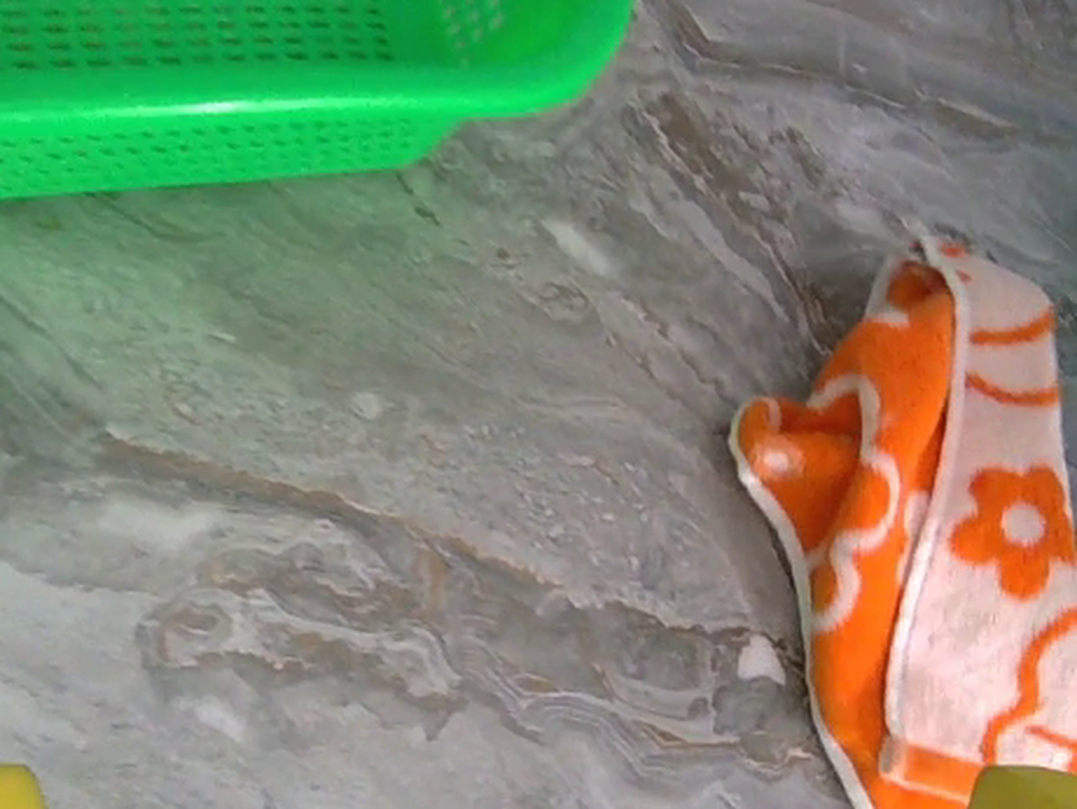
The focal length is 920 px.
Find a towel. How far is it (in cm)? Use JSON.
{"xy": [912, 489], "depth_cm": 33.2}
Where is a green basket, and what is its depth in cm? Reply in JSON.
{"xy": [393, 38], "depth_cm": 36.0}
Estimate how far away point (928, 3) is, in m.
0.489
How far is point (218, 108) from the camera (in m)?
0.226
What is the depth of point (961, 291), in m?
0.369
